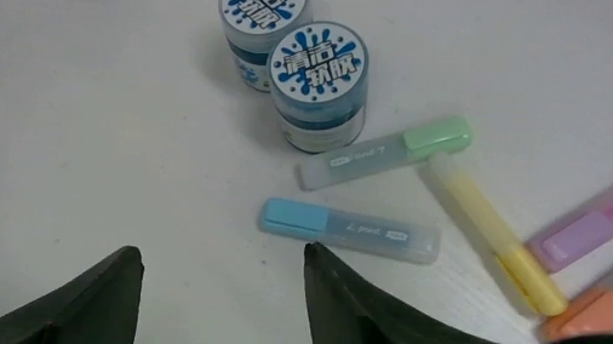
Q1. The blue-and-white round container at <265, 0>: still ahead of the fingertips after they advance 30 centimetres in the direction they face?
1: Yes
2: No
A1. 2

Q2. State the lateral offset of the blue-and-white round container at <265, 0> with respect to the gripper tips.
1: left: 2.4 centimetres
2: right: 2.4 centimetres
A2. 2

